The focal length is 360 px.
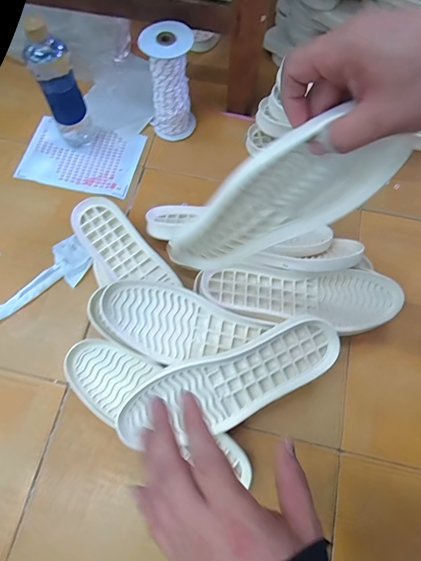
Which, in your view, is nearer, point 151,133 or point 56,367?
point 56,367

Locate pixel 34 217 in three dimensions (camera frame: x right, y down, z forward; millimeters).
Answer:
(-307, -110, 631)

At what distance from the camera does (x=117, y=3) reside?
55.4 cm

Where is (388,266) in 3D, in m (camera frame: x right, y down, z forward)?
(0.294, -0.023, 0.599)

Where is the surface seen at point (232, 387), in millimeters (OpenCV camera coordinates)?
(29, 138, 465)

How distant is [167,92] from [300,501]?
0.598 metres

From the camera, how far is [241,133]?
0.682m

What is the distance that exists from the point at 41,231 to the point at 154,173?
22.4 centimetres

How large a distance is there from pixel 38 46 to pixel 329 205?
46.2cm

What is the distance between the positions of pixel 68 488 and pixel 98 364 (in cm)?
16.5

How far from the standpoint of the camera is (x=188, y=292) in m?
0.485

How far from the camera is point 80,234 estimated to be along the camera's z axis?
1.830 ft

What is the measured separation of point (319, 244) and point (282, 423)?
0.880 ft

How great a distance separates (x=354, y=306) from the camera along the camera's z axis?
1.751 feet

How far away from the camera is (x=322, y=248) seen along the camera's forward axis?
0.558 meters

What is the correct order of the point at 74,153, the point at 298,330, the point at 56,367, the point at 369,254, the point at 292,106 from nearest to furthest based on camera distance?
the point at 292,106
the point at 298,330
the point at 56,367
the point at 369,254
the point at 74,153

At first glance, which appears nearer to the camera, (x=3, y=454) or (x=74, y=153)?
(x=3, y=454)

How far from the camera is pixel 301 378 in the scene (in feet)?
1.543

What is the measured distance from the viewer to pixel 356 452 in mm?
506

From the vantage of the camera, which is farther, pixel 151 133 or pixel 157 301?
pixel 151 133

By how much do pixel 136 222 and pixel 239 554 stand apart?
20.41 inches

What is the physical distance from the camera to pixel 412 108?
0.215m

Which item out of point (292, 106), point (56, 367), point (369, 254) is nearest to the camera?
point (292, 106)
